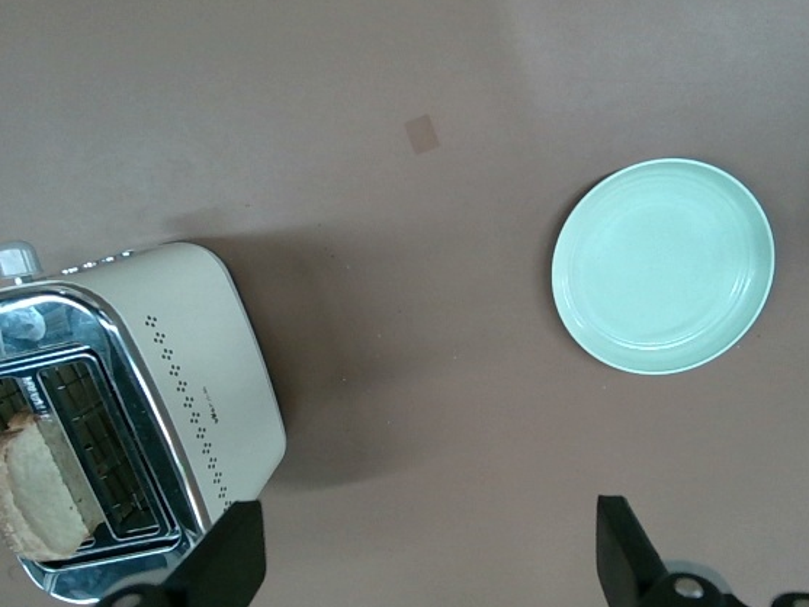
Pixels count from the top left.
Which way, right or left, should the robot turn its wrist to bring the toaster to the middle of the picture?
left
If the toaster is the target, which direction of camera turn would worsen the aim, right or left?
right
